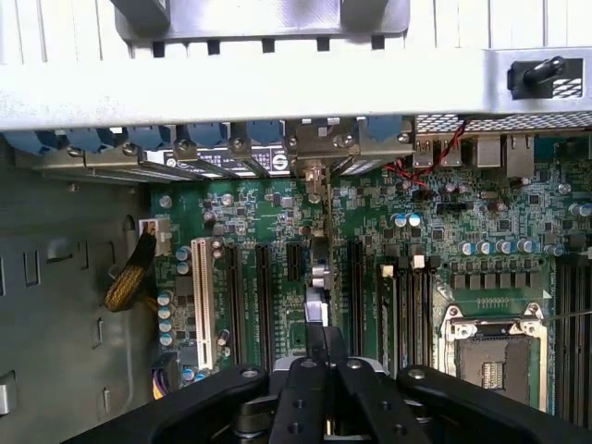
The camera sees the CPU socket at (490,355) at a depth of 249 mm.
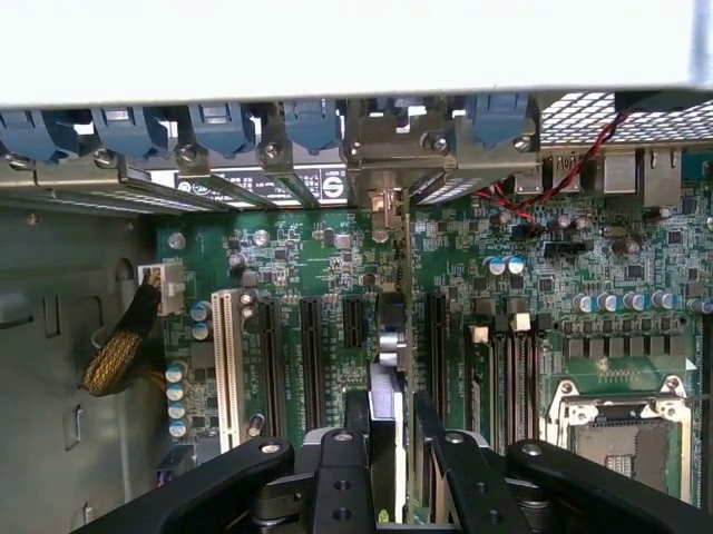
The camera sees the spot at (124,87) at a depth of 64 mm.
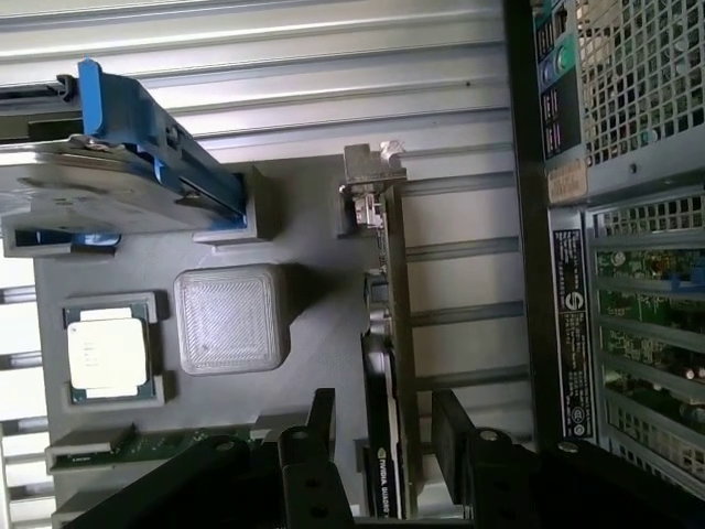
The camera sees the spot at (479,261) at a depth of 261 mm.
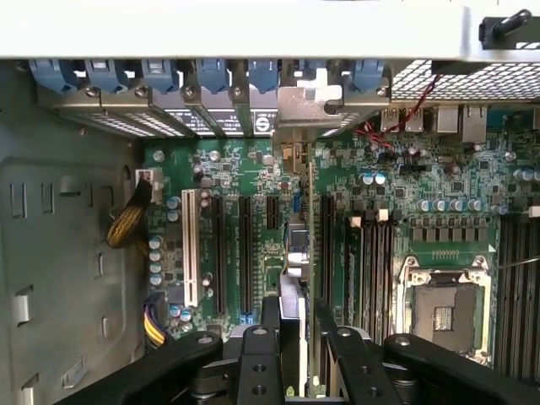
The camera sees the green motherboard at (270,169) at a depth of 251 mm.
